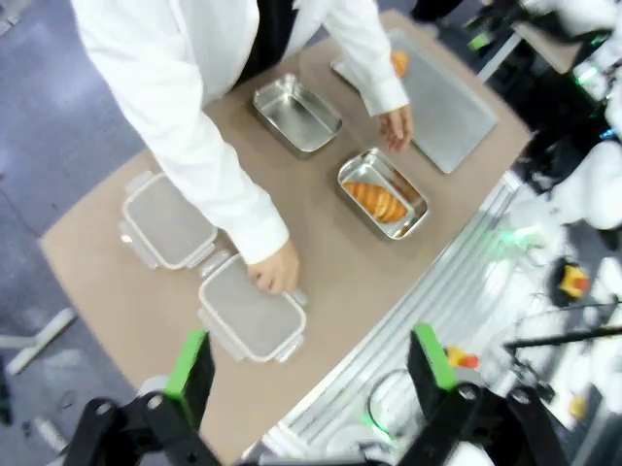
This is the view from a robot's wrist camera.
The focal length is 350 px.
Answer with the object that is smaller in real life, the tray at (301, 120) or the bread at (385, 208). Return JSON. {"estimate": "bread"}
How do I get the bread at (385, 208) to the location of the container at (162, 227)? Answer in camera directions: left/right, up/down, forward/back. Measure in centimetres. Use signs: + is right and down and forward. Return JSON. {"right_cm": -43.9, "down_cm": 4.0, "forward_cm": -5.1}
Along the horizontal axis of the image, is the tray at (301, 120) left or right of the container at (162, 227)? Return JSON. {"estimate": "right"}
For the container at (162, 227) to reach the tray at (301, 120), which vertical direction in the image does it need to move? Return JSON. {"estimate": "up"}
